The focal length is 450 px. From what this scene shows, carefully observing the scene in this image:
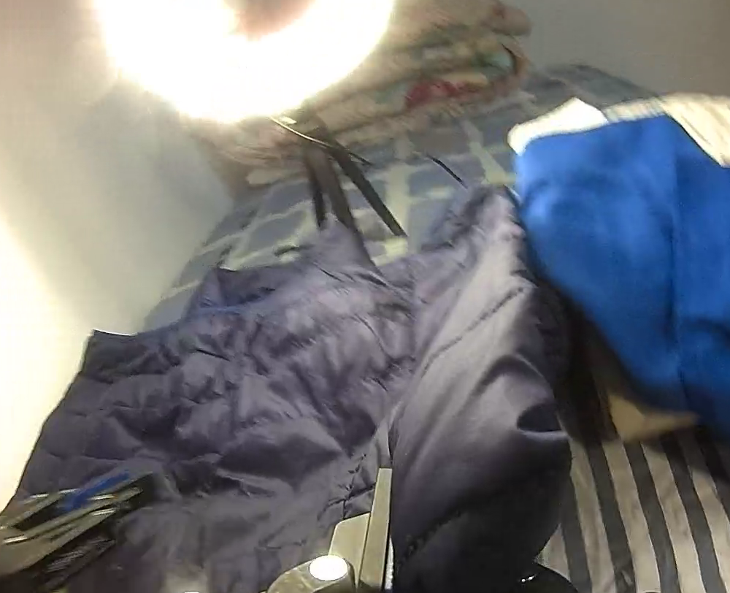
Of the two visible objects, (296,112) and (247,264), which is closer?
(296,112)

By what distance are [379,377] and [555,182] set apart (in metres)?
0.169

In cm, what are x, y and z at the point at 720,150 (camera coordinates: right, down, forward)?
(21.7, -10.3, 21.1)

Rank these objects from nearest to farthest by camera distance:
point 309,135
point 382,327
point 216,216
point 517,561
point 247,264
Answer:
1. point 517,561
2. point 382,327
3. point 309,135
4. point 247,264
5. point 216,216

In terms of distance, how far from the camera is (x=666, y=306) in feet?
0.594

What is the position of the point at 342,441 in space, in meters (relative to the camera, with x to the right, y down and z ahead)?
(-0.016, 0.093, 0.282)

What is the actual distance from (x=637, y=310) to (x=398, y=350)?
0.165 meters

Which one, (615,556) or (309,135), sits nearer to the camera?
(615,556)

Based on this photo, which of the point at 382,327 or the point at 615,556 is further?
the point at 382,327

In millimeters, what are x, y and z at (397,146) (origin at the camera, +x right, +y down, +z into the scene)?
(56, -285, 826)

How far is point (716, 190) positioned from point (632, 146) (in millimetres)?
66

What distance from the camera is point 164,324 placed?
25.00 inches

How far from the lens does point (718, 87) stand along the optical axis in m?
1.103

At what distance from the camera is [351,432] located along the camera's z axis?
28.3cm

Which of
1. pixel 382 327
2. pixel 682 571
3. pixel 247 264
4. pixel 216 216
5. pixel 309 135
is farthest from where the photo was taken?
pixel 216 216

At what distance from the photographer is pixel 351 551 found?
0.266ft

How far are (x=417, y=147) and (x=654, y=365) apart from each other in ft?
2.202

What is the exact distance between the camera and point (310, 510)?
242 mm

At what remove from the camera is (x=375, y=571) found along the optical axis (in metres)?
0.074

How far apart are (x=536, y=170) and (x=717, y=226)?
11.2 cm

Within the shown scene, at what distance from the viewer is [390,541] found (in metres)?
0.082

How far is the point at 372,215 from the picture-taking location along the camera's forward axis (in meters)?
0.615

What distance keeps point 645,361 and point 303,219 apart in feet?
1.954
